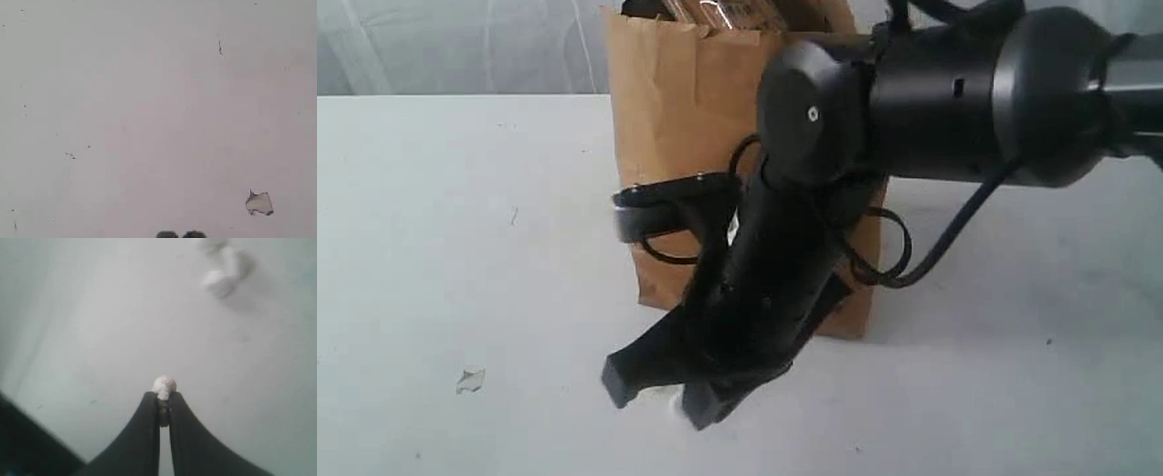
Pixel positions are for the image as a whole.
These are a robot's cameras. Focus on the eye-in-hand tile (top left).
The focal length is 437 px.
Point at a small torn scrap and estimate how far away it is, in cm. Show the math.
Position in the image: (258, 203)
Endpoints: (245, 202), (271, 202)
Span in pixels = 271 - 245 = 26 px
Physical span ≈ 2.0 cm
Depth = focal length · physical span / span in pixels = 437 · 2.0 / 26 = 33.6 cm
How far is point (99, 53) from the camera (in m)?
0.424
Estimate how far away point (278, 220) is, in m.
0.310
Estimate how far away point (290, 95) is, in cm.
42.8
